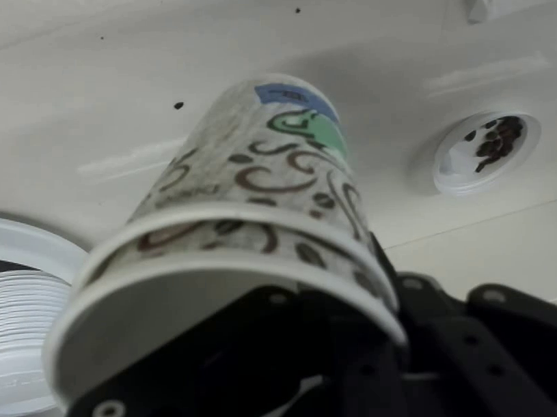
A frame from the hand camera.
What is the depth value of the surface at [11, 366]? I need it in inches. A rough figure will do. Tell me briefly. Estimated at 13 inches.
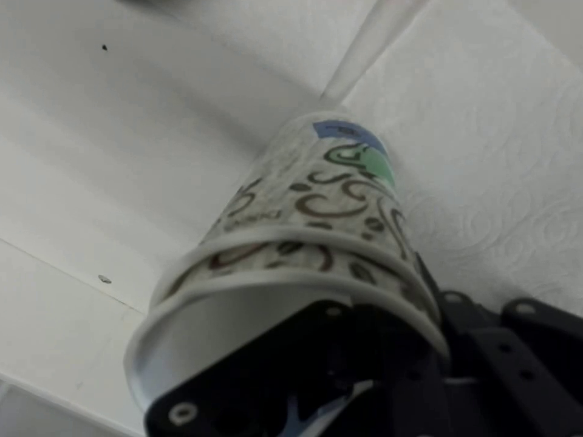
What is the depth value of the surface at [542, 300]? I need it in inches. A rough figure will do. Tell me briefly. Estimated at 11 inches.
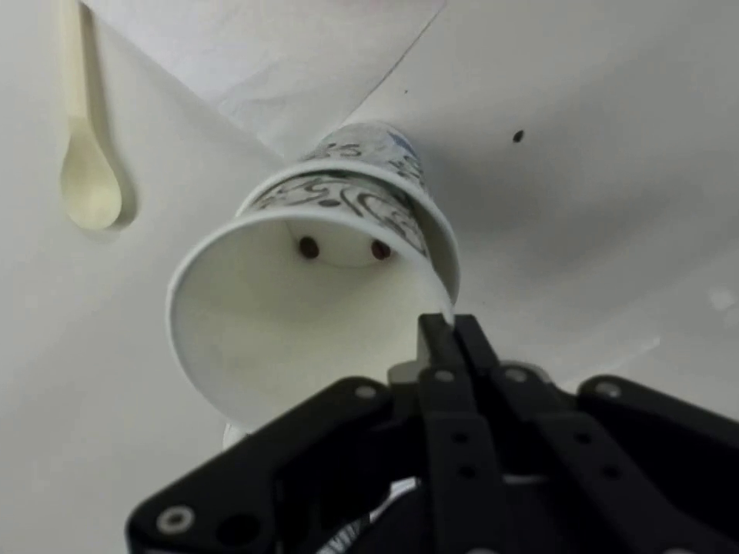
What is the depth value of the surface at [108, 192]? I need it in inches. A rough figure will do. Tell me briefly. Estimated at 13 inches.
